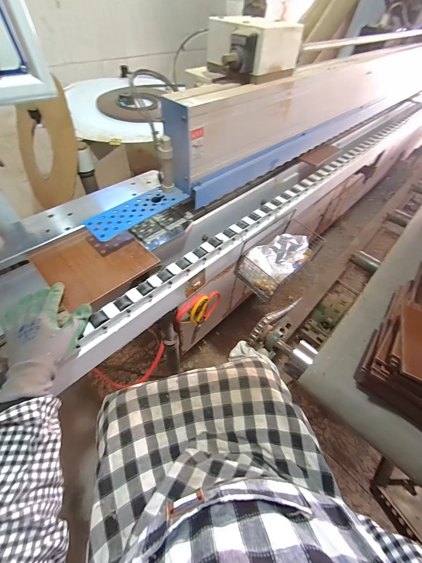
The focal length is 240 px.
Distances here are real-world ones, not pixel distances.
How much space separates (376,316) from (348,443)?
784 mm

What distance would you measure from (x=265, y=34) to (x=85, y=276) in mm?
605

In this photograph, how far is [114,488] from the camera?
42.6cm

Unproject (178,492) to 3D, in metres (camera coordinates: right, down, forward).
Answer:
(-0.054, 0.359, 0.409)

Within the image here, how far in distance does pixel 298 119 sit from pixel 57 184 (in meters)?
0.93

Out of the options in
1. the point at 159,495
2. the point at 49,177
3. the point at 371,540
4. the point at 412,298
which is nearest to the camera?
the point at 371,540

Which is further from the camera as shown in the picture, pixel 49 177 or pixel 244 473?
pixel 49 177

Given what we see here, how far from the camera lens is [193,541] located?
212mm

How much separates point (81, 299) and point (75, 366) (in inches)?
4.66

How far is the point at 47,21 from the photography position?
148.7 cm

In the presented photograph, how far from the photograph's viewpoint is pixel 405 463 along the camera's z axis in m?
0.54

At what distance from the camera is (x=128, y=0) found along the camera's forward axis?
163.7 cm

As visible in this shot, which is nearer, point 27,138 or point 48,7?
point 27,138

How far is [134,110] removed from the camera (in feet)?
3.57

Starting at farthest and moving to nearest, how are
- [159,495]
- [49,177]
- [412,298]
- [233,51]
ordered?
[49,177] → [412,298] → [233,51] → [159,495]

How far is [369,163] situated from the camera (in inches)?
54.87

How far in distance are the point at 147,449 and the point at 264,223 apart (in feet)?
1.95

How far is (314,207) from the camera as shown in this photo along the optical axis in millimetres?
1334

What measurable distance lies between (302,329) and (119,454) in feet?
3.54

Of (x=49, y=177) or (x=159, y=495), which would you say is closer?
(x=159, y=495)

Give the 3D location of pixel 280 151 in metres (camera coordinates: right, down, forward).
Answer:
(0.214, -0.399, 0.739)

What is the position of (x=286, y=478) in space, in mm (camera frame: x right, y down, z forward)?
(133, 348, 426)

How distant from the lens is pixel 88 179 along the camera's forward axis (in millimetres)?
1026
